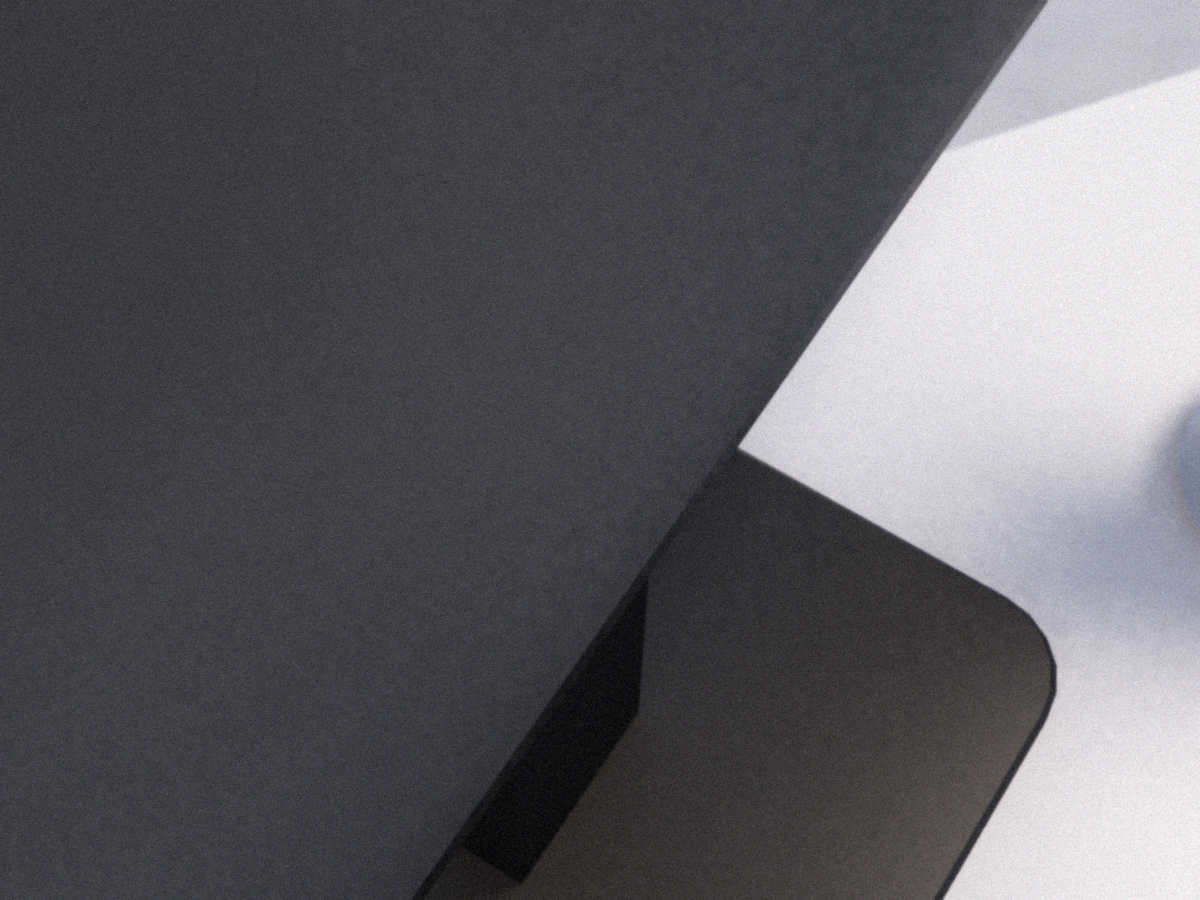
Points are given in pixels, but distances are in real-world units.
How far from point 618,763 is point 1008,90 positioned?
1.25m

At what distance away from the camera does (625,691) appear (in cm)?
54.1

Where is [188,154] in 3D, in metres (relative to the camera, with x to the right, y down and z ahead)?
(-0.036, -0.026, 0.191)

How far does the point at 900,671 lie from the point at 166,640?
360 millimetres

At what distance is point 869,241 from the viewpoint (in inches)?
18.70

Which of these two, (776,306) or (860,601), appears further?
(860,601)

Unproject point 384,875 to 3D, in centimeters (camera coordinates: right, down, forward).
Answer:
(-3.7, 7.4, 37.9)

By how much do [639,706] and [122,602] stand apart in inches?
13.92

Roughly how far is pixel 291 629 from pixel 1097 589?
369 millimetres

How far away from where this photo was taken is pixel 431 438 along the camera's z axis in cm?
28.6

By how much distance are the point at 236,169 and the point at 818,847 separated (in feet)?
1.26

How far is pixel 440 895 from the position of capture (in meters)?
0.55

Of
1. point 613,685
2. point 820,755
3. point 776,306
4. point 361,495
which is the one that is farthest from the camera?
point 820,755

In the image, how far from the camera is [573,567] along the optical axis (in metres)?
0.39

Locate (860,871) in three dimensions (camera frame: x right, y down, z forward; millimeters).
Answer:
(65, 106, 550)

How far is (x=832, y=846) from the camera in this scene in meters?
0.55

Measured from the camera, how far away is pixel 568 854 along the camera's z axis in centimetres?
55.2

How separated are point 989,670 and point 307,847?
0.29 metres

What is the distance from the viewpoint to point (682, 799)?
1.834ft

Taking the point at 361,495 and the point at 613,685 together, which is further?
the point at 613,685

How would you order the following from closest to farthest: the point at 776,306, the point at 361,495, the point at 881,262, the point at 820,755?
the point at 361,495, the point at 776,306, the point at 820,755, the point at 881,262

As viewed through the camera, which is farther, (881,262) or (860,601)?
(881,262)

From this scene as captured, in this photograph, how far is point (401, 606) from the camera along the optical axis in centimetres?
31.1
